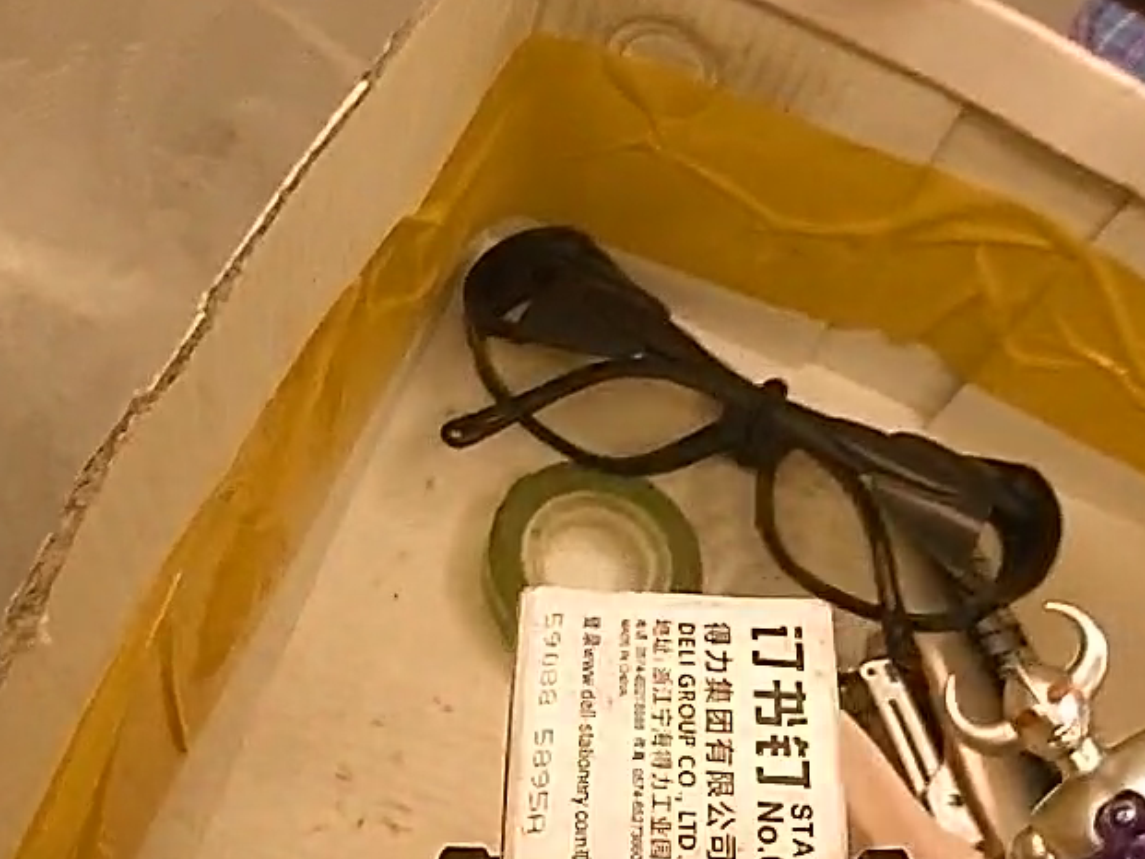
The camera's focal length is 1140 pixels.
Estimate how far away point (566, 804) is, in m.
0.120
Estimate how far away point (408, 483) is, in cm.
26.1
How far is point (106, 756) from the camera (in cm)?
13.5
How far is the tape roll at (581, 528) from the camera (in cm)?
27.0
